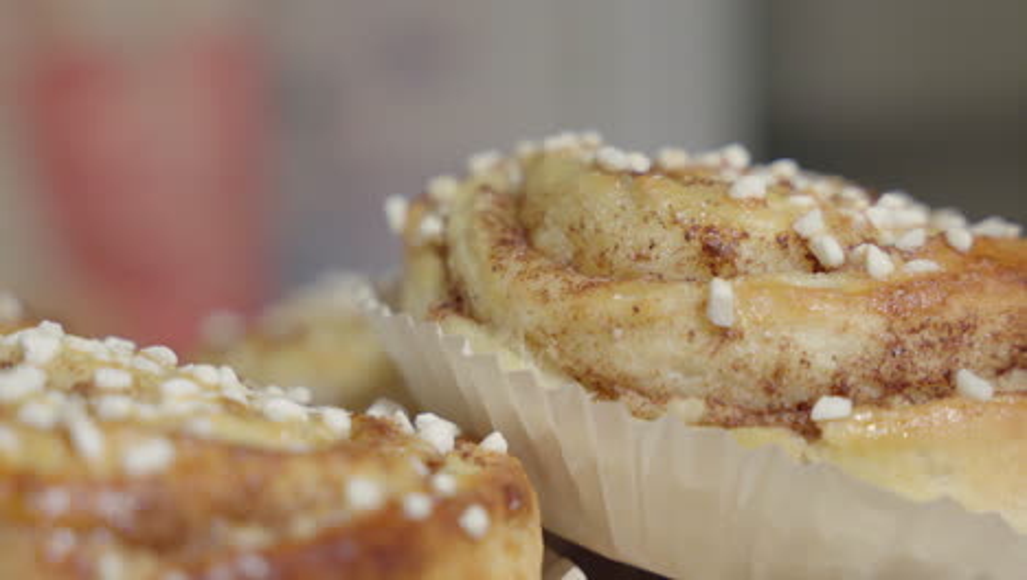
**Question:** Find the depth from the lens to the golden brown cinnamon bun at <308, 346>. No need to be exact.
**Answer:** 267 millimeters

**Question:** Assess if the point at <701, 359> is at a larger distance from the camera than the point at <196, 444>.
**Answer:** Yep

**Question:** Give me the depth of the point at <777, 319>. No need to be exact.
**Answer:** 204 millimeters

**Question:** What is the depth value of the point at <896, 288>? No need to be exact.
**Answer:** 207 millimeters

